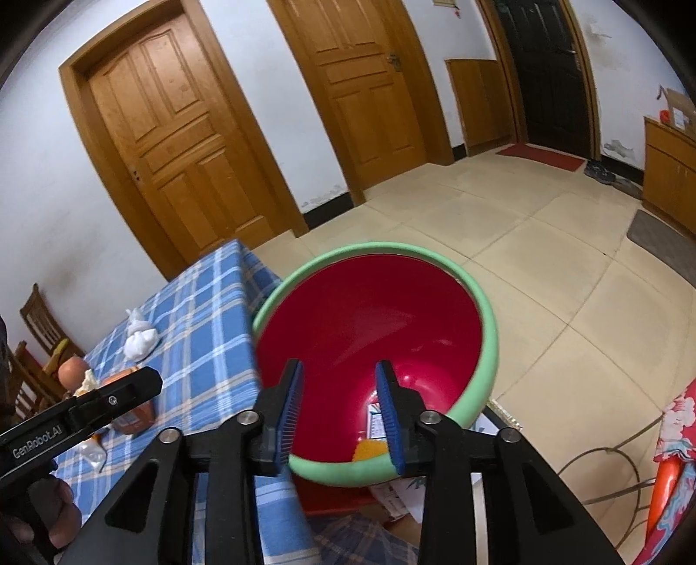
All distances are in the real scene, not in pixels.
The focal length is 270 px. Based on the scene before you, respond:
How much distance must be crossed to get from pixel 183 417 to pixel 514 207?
61.41 inches

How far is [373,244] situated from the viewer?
292 mm

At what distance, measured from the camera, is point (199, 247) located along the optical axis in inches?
66.05

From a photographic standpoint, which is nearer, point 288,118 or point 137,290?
point 288,118

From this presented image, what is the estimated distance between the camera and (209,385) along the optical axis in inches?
8.36

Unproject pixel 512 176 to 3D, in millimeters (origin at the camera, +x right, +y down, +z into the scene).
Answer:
(1162, -830, 1432)

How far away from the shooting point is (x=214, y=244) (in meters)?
1.709

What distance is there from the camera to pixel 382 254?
293 millimetres

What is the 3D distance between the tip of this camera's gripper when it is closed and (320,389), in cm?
26.4

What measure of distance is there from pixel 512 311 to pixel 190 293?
883mm

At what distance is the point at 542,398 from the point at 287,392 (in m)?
0.732

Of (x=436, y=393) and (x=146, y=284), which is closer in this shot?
(x=436, y=393)

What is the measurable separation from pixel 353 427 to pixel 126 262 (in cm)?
169.0

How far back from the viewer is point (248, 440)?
70 mm

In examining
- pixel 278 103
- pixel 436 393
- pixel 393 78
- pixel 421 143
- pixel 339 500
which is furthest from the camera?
pixel 421 143

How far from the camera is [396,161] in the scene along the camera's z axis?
1904mm

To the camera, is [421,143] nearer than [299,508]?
No

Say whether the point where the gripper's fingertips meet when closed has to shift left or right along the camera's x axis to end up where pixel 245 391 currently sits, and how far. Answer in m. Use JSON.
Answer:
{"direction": "left", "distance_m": 0.078}

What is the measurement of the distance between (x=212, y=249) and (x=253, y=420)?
1906 millimetres

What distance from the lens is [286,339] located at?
0.316 metres

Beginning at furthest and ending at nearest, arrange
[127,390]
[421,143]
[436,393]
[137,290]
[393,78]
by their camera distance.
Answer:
[421,143] > [393,78] > [137,290] > [436,393] > [127,390]

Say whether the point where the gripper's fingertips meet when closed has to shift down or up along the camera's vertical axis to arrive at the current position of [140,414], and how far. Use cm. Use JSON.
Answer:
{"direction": "down", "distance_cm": 7.6}

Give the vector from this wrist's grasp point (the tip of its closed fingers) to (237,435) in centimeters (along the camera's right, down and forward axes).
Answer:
(-3.2, 0.4, -6.2)

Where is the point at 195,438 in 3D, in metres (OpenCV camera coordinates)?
(-0.047, 0.046, 0.069)

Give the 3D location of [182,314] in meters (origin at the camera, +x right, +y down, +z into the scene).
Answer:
(-0.220, 0.024, 0.325)

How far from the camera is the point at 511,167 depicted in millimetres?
1535

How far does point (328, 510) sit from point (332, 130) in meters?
1.736
